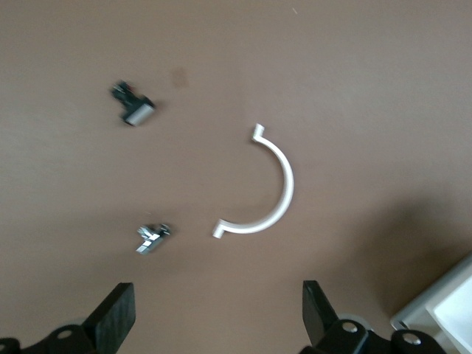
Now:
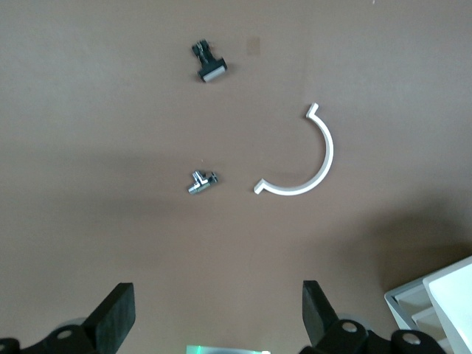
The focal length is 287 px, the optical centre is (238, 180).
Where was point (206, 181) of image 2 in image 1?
[157, 235]
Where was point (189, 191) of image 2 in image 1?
[140, 251]
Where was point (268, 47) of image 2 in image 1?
[195, 75]
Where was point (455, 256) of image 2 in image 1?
[454, 258]
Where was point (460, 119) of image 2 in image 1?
[416, 111]
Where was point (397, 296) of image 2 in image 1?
[404, 320]
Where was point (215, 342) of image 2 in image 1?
out of view
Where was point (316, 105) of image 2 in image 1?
[260, 126]
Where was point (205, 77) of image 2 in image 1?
[132, 121]
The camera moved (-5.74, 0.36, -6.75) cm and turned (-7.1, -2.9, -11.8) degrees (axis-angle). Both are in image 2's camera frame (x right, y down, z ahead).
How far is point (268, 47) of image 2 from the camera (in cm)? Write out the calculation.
In image 1: (195, 75)
Lens distortion: small
With the camera's turn undone = (195, 75) rotated by (7.1, 2.9, 11.8) degrees = (235, 28)
Parallax in x = 235 - 268 = -33 px
Pixels from centre = 235 - 238 = -3 px
Depth = (focal length · move right - pixels from centre · move ahead) / parallax = (287 · (-5.74) - (-3) · (-6.75)) / (-33) = (-1647.38 - 20.25) / (-33) = -1667.63 / (-33) = 50.5 cm
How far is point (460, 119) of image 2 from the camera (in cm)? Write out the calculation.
In image 1: (416, 111)
Lens distortion: small
With the camera's turn undone = (416, 111) rotated by (7.1, 2.9, 11.8) degrees = (458, 112)
Parallax in y = 112 - 119 = -7 px, too small to triangulate
Depth by eye ≈ 52.1 cm
